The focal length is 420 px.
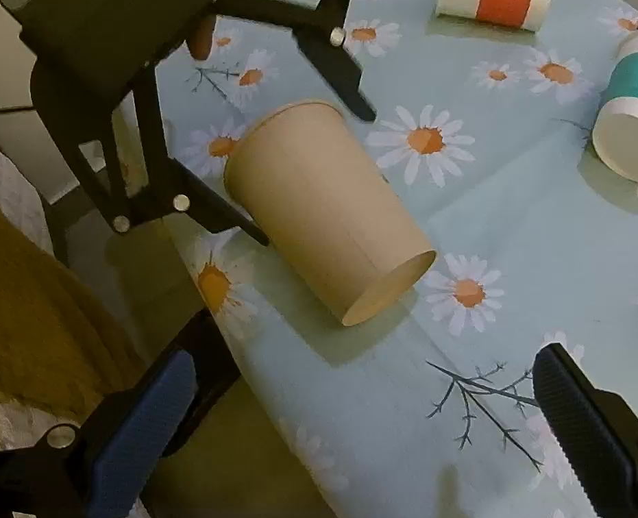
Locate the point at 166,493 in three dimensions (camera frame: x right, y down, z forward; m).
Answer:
(-0.241, 0.361, 0.546)

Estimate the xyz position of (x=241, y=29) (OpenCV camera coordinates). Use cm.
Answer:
(-7.6, -21.0, 34.5)

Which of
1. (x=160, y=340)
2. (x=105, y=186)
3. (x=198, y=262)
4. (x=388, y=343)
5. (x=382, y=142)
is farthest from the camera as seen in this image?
(x=160, y=340)

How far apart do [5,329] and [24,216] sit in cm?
29.2

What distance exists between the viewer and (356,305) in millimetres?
163

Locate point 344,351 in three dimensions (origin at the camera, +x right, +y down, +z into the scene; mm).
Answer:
(11, 43, 190)

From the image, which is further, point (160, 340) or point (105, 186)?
point (160, 340)

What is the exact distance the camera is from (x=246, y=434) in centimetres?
57.3

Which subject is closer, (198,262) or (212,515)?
(198,262)

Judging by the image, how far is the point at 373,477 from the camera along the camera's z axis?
160 mm

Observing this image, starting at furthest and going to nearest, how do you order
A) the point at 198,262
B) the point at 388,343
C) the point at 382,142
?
the point at 382,142
the point at 198,262
the point at 388,343

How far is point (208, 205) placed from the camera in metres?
0.183

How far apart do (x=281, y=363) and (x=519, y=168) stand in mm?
172

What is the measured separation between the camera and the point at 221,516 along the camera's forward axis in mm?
519

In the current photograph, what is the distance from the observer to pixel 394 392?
17.7 cm

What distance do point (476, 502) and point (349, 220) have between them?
0.130 metres

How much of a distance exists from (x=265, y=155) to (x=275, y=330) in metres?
0.082

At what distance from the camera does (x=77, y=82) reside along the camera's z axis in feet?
0.256

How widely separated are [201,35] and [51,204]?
0.809m

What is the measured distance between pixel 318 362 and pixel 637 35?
291 mm

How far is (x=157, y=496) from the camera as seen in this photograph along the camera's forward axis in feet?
1.796

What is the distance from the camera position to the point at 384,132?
0.253m

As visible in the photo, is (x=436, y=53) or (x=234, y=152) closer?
(x=234, y=152)
